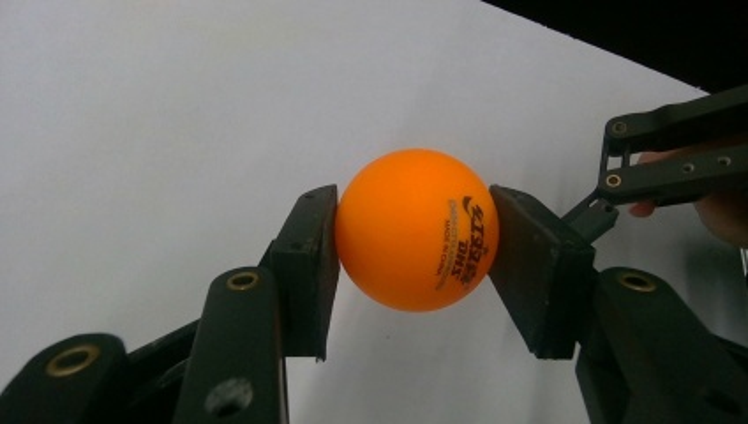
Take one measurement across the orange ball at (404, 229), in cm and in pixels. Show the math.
True size ≈ 3.8 cm
Opposite edges: (336, 229), (498, 229)
Apparent size = 498 − 336 = 162 px
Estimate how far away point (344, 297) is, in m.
0.173
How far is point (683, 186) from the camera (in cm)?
13.5
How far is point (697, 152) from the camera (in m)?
0.138
